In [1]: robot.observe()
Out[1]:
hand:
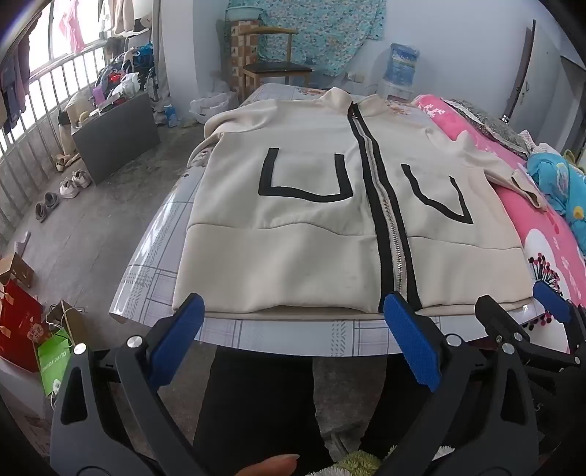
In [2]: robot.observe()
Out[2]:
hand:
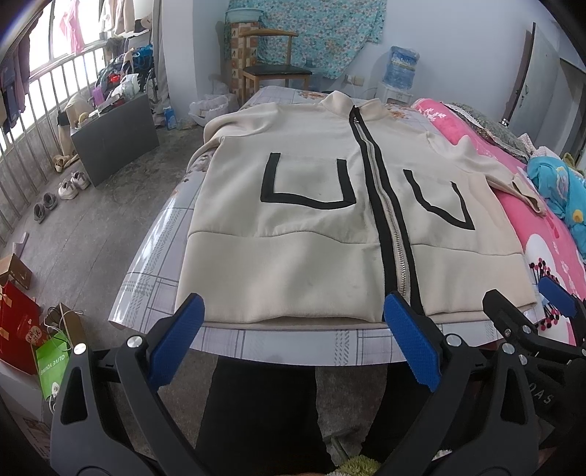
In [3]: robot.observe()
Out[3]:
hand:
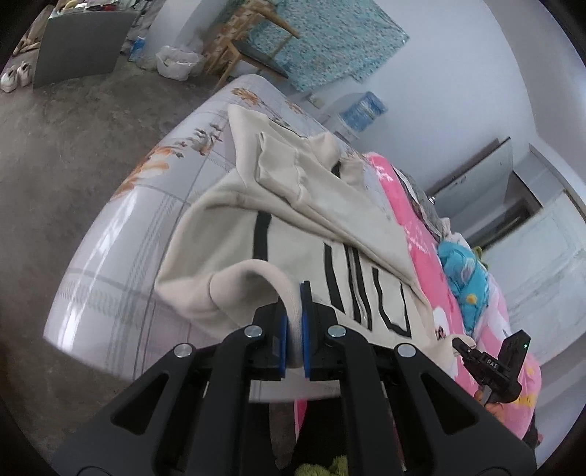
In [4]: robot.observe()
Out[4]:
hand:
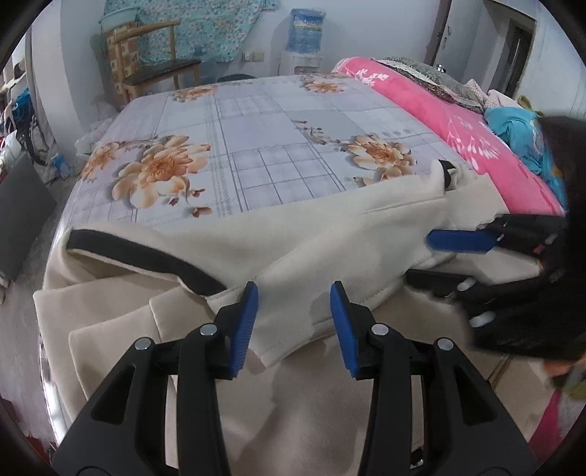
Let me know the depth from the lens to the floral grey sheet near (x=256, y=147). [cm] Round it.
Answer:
24 centimetres
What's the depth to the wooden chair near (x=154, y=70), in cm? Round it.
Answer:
81 centimetres
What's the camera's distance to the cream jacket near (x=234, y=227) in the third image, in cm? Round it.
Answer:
20 centimetres
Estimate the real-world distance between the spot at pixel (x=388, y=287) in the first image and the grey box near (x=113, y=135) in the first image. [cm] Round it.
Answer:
149 centimetres
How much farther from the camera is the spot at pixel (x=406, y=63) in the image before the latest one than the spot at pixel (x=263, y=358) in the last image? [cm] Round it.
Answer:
132 centimetres
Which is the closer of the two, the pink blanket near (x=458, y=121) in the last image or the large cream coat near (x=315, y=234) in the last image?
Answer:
the large cream coat
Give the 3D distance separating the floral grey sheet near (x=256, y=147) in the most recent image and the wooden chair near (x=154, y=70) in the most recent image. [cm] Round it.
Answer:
122 centimetres
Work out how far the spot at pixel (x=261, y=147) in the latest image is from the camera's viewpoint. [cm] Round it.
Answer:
24 centimetres
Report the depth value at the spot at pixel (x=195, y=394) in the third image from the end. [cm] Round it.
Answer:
48 centimetres
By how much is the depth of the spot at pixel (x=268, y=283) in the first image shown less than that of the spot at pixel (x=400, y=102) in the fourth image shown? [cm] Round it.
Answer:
22 centimetres
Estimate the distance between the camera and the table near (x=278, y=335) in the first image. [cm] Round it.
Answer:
18 centimetres
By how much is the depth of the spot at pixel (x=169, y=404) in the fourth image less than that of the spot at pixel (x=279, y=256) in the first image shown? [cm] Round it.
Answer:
13 centimetres
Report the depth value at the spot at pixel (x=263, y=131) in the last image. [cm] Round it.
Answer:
26 centimetres
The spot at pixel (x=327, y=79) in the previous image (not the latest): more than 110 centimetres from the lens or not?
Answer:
yes
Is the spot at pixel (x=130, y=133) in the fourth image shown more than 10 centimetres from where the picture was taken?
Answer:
yes
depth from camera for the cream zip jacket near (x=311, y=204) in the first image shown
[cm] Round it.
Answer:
25 centimetres
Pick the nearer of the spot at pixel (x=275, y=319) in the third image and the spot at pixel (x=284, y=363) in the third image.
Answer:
the spot at pixel (x=284, y=363) in the third image
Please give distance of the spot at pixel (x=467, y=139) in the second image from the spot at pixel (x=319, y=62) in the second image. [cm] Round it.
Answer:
167 centimetres
